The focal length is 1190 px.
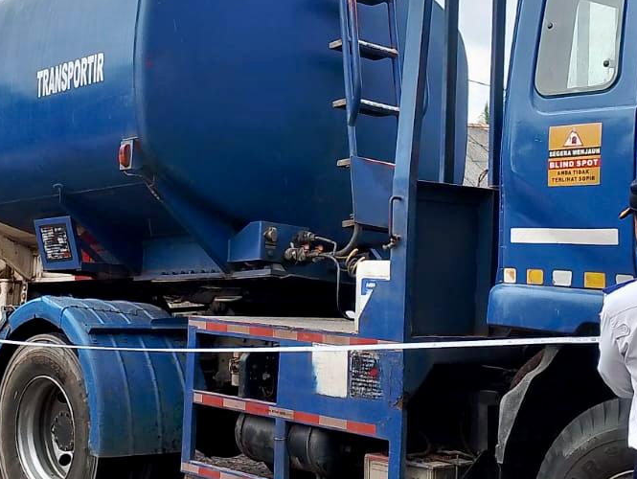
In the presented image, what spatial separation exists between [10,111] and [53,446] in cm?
206

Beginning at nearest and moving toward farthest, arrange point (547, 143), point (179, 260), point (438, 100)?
point (547, 143), point (438, 100), point (179, 260)

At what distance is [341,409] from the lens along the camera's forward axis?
5.16m

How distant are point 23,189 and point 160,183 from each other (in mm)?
1409

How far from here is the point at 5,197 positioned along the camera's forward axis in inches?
295

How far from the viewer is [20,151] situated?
7130mm

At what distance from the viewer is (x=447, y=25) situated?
5.42 metres

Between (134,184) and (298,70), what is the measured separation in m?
1.09

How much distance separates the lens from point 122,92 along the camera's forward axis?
6.20 meters

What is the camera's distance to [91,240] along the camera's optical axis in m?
7.20

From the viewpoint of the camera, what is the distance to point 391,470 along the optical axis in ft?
16.0

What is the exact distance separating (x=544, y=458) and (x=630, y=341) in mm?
1111

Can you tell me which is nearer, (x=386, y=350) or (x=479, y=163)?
(x=386, y=350)

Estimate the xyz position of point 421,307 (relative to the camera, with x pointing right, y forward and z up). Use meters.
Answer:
(0.43, 5.06, -0.28)

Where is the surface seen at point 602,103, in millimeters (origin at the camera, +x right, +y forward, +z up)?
(1032, 4429, 496)

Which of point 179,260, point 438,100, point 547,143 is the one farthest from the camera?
point 179,260

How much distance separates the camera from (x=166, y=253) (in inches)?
275

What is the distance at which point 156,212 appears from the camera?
21.8ft

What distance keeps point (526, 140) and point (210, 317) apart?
7.20 feet

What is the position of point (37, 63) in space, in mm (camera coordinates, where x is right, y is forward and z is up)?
(-1675, 6966, 1049)

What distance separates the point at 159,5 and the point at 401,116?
1654 mm

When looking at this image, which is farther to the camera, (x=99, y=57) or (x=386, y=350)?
(x=99, y=57)

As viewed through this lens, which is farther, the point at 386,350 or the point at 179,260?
the point at 179,260
